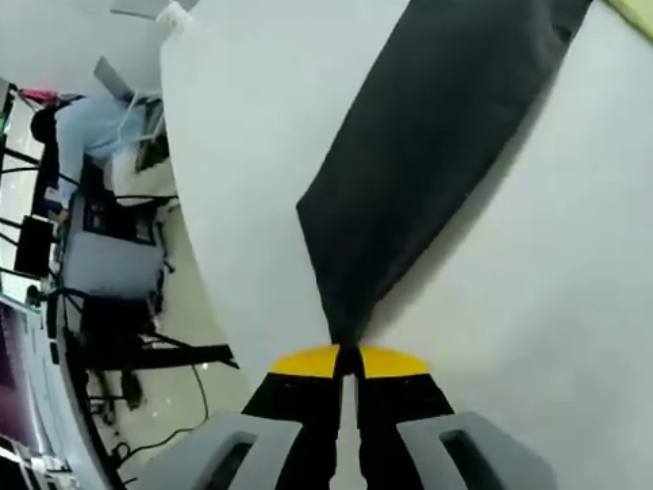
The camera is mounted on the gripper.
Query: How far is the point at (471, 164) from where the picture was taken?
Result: I'd estimate 12.0 centimetres.
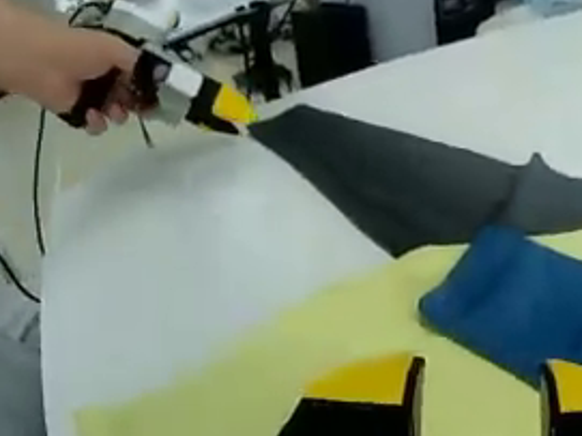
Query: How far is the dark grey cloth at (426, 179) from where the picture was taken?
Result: I'd estimate 35.5 centimetres.
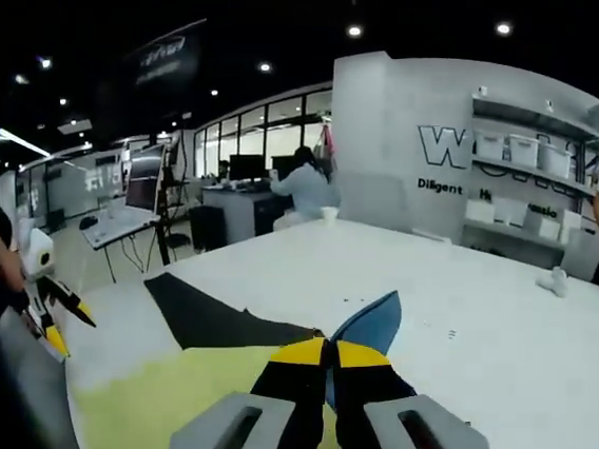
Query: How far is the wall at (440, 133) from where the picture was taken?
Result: I'd estimate 195.3 centimetres.
